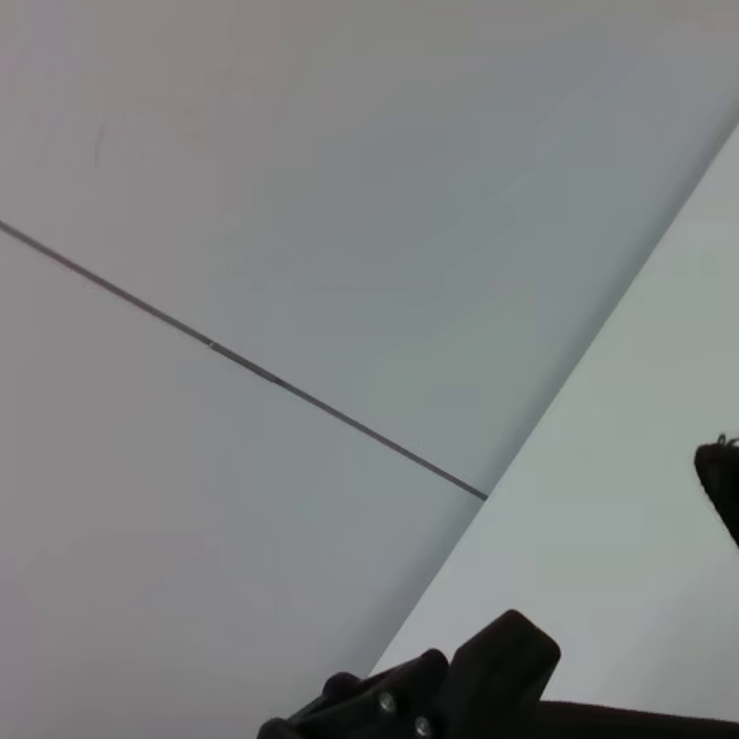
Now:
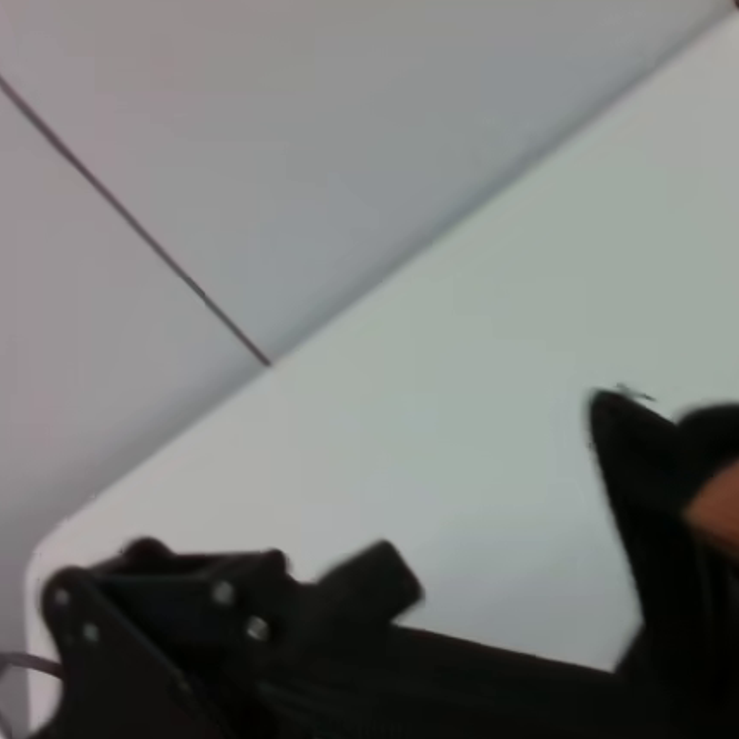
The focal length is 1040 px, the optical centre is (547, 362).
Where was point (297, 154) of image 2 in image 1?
[449, 306]
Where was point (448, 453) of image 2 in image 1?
[664, 530]
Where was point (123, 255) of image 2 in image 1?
[336, 445]
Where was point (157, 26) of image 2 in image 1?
[301, 244]
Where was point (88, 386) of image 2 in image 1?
[344, 568]
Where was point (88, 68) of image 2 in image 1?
[259, 299]
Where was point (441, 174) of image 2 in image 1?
[581, 276]
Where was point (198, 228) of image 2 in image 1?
[389, 400]
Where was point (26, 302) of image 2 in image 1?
[271, 512]
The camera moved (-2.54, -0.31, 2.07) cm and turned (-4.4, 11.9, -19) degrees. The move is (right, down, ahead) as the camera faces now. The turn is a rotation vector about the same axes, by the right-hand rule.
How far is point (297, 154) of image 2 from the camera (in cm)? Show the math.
Same point in image 1: (449, 306)
Lens distortion: small
Corrected for the turn = (449, 306) rotated by (4.4, -11.9, 19) degrees = (264, 156)
Disparity in x = 264 − 297 = -33 px
Pixels from centre = 264 − 547 = -283 px
Depth = (focal length × move right − pixels from centre × move ahead) ÷ disparity = (1040 × (-2.54) − (-283) × 2.07) ÷ (-33) = (-2641.6 − (-585.81)) ÷ (-33) = -2055.79 ÷ (-33) = 62.3 cm
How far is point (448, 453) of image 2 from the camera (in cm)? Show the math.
Same point in image 1: (664, 530)
Lens distortion: small
Corrected for the turn = (664, 530) rotated by (4.4, -11.9, 19) degrees = (403, 444)
Disparity in x = 403 − 448 = -45 px
Pixels from centre = 403 − 547 = -144 px
Depth = (focal length × move right − pixels from centre × move ahead) ÷ disparity = (1040 × (-2.54) − (-144) × 2.07) ÷ (-45) = (-2641.6 − (-298.08)) ÷ (-45) = -2343.52 ÷ (-45) = 52.1 cm
